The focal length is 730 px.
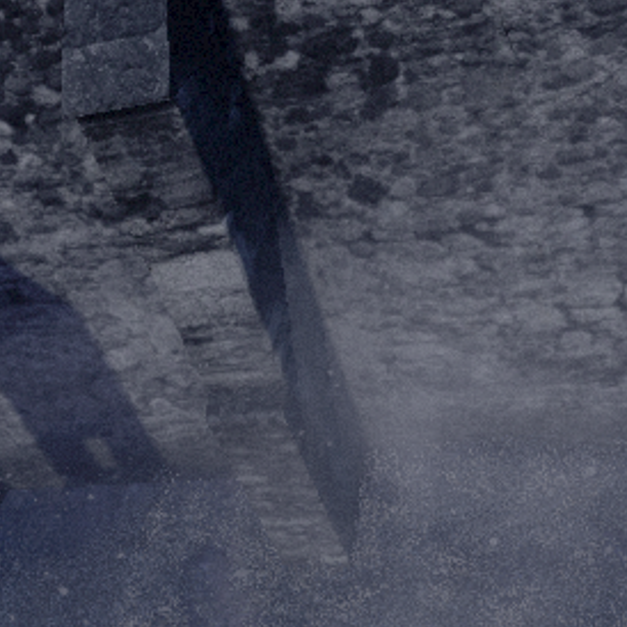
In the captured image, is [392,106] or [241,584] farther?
[241,584]

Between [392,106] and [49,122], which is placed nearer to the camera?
[392,106]

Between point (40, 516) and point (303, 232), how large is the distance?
4.85m

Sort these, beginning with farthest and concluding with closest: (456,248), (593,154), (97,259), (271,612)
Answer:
(271,612) → (97,259) → (456,248) → (593,154)

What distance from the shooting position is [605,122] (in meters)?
4.78

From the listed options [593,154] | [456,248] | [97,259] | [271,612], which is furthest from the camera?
[271,612]

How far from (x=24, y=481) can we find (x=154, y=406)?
229cm

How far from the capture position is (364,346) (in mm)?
6629

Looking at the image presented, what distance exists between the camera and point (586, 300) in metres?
5.86

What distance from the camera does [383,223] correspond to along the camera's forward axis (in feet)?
18.7

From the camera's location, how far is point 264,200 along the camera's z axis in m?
5.32

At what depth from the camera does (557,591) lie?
5975 mm

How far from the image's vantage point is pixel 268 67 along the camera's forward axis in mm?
4941

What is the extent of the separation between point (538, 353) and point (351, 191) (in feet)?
7.30

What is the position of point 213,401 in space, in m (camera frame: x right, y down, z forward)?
(-0.71, 0.59, 5.65)

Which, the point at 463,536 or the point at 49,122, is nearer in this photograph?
the point at 49,122

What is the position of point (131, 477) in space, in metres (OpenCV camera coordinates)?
(-1.93, 1.66, 8.55)

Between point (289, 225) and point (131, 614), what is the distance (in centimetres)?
370

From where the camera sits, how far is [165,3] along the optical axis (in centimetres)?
395

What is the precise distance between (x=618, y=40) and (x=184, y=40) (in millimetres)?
2751

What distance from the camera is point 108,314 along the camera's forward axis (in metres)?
6.90

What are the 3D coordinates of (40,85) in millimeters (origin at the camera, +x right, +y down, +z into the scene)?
(-2031, -1723, 5369)

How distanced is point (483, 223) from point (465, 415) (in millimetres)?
2186
